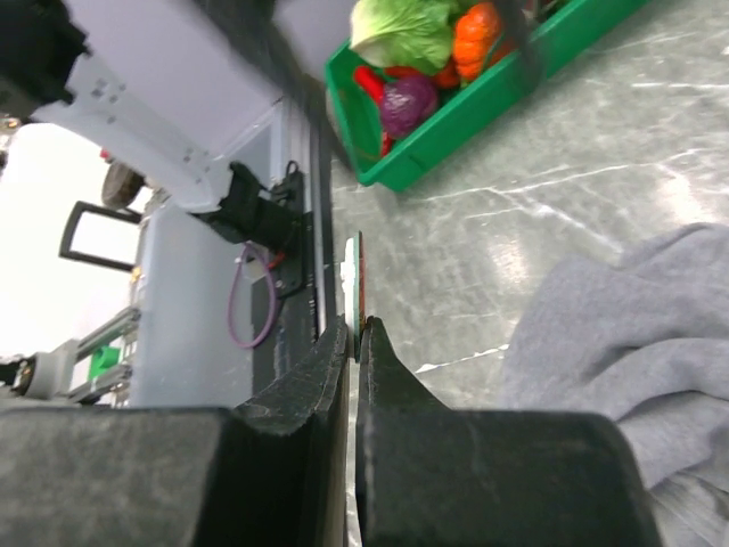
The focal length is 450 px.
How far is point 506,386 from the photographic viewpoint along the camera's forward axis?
1.084 feet

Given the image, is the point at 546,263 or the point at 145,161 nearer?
the point at 546,263

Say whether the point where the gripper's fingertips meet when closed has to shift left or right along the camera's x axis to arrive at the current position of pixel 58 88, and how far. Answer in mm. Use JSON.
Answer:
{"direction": "left", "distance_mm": 243}

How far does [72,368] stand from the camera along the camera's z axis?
3.325 ft

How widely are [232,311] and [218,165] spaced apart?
0.829 ft

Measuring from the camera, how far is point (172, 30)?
674 mm

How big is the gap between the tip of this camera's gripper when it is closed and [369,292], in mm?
369

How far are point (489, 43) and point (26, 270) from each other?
2.22m

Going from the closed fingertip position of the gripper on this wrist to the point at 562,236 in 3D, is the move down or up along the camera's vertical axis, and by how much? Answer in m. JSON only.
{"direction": "up", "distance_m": 0.049}

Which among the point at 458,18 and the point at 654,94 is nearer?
the point at 654,94

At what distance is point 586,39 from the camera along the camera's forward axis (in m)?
0.42

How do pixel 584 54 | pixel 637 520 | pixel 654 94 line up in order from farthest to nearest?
1. pixel 584 54
2. pixel 654 94
3. pixel 637 520

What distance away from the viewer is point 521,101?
459 millimetres

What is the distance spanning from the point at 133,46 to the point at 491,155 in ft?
1.94

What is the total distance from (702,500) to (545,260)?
203mm

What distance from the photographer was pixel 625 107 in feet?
1.27

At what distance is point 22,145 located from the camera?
7.271 ft

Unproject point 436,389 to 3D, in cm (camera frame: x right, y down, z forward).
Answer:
(6.0, 11.1, 42.3)

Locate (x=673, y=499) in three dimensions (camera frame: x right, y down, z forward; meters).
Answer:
(0.169, 0.129, 0.249)

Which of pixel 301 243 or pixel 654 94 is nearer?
pixel 654 94

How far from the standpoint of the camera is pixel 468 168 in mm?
479

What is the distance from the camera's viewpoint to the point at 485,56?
0.43 m

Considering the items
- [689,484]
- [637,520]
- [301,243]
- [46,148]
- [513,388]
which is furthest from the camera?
[46,148]

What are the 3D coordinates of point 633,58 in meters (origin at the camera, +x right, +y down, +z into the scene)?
(0.232, -0.189, 0.395)

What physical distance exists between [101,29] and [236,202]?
1.256 ft

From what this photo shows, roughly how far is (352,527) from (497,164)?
0.43m

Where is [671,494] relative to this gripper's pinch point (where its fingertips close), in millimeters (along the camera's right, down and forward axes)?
(174, 108, 101)
